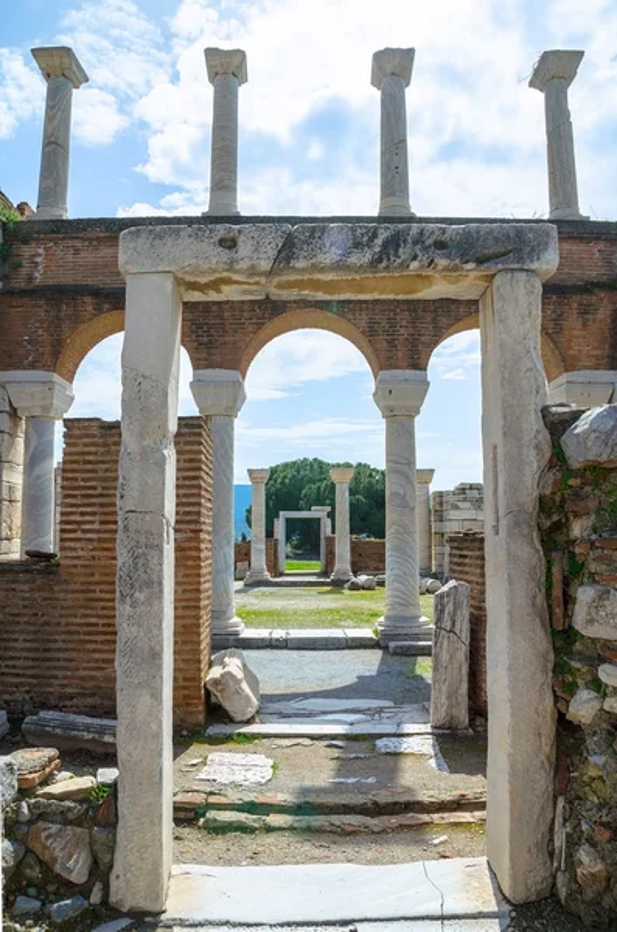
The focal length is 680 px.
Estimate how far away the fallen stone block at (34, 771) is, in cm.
353.5
